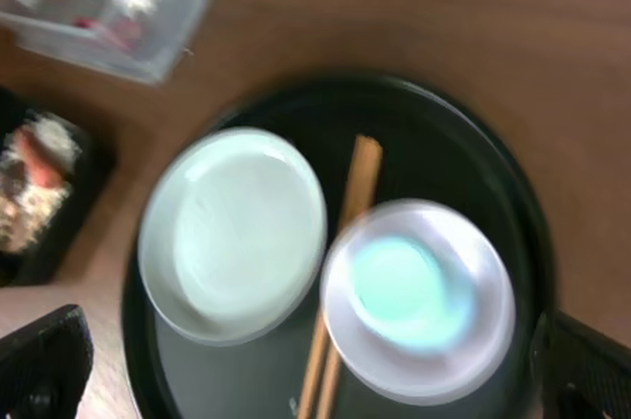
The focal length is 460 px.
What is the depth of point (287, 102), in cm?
45.0
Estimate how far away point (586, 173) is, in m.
0.327
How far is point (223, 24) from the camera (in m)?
0.536
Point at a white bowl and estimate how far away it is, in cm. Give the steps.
Pixel: (231, 232)
Edge pixels: (192, 339), (273, 135)
Apparent span = sqrt((273 - 192)^2 + (339 - 135)^2) = 219 px
Actual span ≈ 19.1 cm
Depth = focal length * actual span / apparent span = 460 * 19.1 / 219 = 40.1 cm
